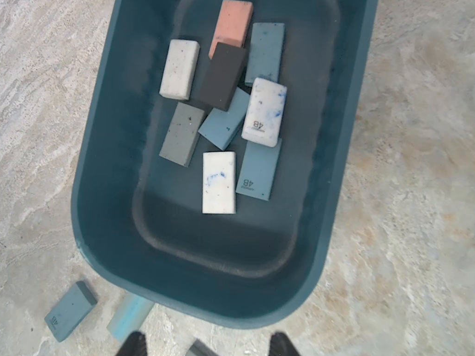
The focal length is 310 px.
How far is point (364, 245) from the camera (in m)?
0.216
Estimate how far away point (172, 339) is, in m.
0.247
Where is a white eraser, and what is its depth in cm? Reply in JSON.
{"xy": [262, 124], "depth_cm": 21.9}
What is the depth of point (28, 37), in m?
0.322
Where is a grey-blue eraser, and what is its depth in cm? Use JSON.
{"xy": [77, 303], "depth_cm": 26.3}
